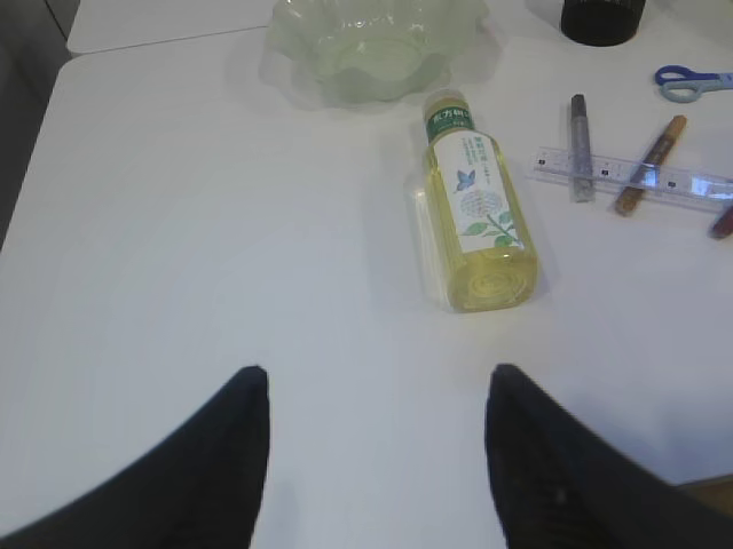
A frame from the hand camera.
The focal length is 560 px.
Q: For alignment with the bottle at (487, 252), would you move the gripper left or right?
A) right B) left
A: A
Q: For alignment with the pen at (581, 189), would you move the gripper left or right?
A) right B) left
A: A
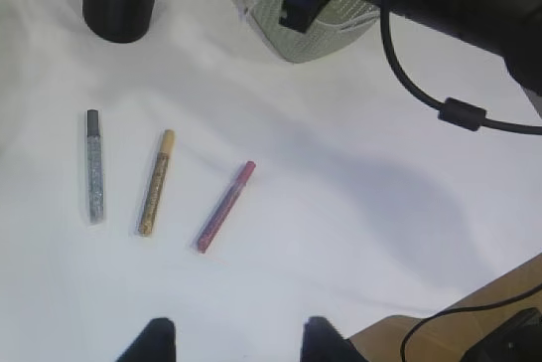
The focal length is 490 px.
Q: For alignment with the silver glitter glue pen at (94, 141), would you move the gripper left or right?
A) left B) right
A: A
